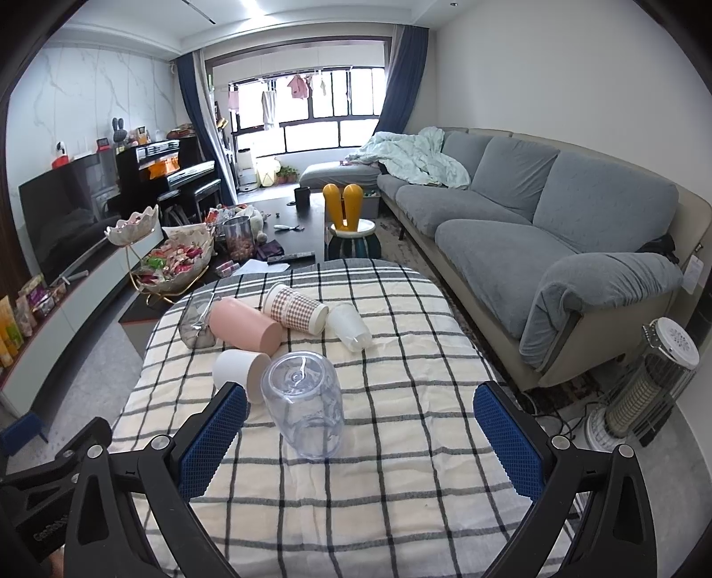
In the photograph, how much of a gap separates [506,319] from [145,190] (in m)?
2.716

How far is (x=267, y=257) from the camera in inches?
34.25

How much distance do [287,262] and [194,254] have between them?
307 mm

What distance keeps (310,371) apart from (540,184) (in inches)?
62.27

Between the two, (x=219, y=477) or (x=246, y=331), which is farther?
(x=246, y=331)

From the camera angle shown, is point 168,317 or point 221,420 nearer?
point 221,420

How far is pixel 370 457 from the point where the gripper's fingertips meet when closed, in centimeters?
19.4

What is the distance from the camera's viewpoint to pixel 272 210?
1.405 meters

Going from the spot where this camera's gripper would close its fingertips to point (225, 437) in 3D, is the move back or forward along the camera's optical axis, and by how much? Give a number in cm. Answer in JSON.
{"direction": "back", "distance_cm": 4.7}

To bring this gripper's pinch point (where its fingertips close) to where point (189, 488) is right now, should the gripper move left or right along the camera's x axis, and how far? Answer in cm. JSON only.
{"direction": "left", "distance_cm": 5.1}

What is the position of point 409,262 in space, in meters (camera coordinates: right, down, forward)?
(0.307, -0.275, 1.683)

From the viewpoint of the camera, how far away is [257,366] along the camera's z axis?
32.0 centimetres

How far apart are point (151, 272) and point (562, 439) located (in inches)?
36.09

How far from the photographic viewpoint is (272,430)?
30.0cm

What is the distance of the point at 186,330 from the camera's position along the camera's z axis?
38.6cm

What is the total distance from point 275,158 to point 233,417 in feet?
16.411

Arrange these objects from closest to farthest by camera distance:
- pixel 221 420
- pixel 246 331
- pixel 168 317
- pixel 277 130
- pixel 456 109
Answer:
pixel 221 420, pixel 246 331, pixel 168 317, pixel 456 109, pixel 277 130

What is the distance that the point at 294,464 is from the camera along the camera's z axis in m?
0.263

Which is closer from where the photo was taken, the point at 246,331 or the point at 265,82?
the point at 246,331

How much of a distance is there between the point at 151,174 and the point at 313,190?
1.588 metres

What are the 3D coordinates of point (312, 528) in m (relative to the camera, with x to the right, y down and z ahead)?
(-0.047, 0.221, 0.202)

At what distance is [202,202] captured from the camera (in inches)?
93.89

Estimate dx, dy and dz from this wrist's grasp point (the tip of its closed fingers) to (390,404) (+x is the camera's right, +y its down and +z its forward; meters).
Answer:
(0.037, 0.088, 0.202)

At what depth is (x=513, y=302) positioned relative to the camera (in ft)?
2.233

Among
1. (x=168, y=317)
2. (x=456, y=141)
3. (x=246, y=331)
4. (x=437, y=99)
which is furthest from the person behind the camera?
(x=437, y=99)

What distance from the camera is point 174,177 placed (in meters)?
1.825

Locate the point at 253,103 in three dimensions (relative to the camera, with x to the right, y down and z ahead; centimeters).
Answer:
(-170.0, -325.2, 326.0)
